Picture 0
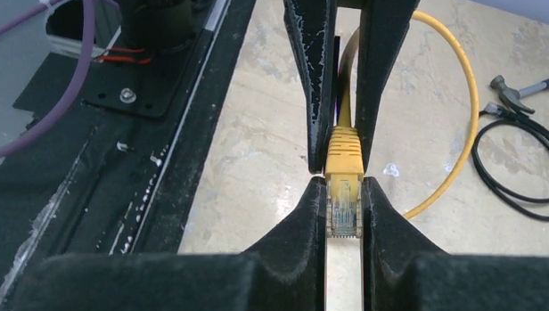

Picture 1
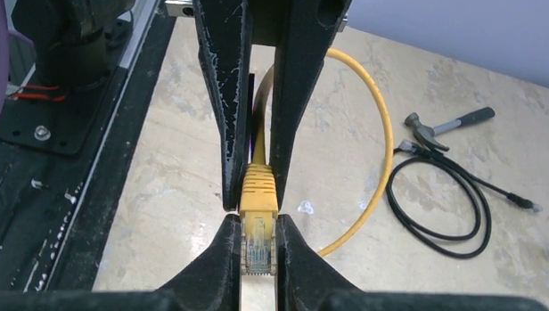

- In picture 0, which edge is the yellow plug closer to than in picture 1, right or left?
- Right.
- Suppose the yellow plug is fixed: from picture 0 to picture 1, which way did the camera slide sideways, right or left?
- Right.
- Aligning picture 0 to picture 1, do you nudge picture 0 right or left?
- Left.
